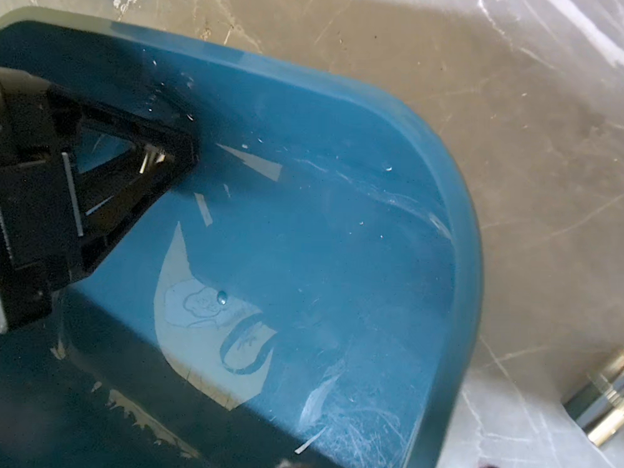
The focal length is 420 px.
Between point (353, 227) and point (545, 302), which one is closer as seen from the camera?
point (545, 302)

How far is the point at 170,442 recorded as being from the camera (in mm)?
205

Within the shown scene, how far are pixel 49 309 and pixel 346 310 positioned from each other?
99 mm

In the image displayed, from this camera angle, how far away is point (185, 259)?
21.8 cm

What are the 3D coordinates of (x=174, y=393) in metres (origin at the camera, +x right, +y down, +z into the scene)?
(-0.063, 0.071, 0.210)

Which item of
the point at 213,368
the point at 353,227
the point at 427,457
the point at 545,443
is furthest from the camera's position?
the point at 213,368

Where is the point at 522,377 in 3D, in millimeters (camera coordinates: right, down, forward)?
(73, 46, 135)

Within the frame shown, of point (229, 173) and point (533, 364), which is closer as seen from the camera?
point (533, 364)

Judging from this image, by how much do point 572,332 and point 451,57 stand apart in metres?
0.108

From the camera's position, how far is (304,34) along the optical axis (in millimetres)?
205

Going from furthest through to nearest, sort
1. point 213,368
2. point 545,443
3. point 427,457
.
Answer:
point 213,368 > point 545,443 > point 427,457

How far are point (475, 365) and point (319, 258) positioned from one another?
0.075m

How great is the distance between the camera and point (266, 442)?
18.1 cm

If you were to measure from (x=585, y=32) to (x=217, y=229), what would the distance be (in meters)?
0.171

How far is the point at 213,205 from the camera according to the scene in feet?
0.700

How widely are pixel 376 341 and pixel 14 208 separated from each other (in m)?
0.119

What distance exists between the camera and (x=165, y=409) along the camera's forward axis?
212mm

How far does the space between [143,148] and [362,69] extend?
0.098 m

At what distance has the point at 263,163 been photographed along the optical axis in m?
0.200

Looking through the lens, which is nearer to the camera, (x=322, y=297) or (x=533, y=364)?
(x=533, y=364)

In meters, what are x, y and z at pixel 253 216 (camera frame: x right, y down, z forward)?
(-0.025, -0.007, 0.200)

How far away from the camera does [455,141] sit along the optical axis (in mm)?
159

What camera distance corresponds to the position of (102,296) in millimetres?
243
